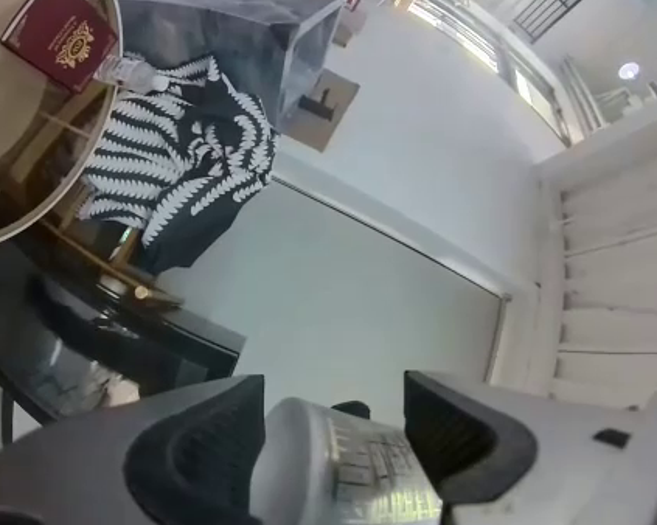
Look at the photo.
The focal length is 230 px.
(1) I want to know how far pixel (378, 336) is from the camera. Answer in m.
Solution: 1.177 meters.
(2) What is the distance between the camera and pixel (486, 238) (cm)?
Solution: 126.8 centimeters.
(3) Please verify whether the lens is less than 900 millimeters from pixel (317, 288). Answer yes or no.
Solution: No.
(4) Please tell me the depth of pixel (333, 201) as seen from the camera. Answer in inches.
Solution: 48.8 inches.
